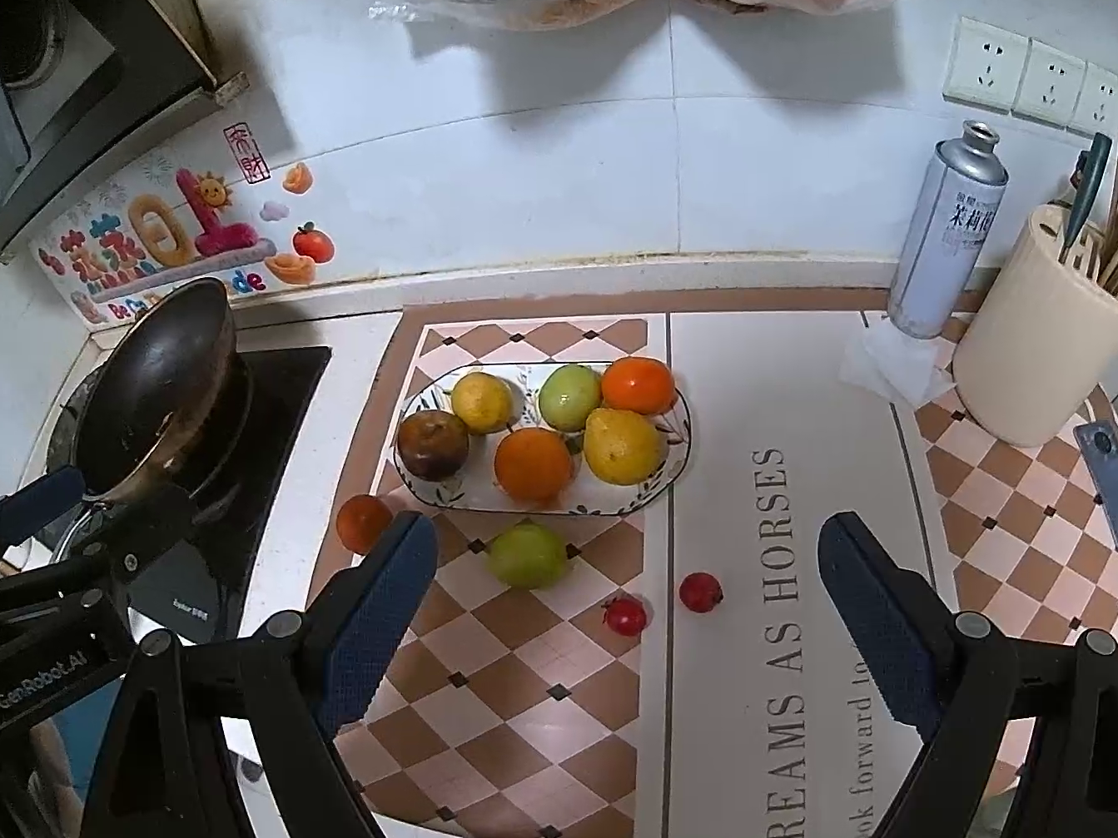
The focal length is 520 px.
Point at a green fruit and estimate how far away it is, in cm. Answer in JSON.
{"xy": [525, 558], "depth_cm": 35.9}
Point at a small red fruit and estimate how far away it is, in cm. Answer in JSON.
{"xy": [701, 592], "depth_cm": 35.5}
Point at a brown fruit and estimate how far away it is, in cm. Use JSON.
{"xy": [432, 438], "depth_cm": 41.3}
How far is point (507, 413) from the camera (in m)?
0.457
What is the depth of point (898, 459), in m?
0.428
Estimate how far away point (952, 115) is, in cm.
38.6
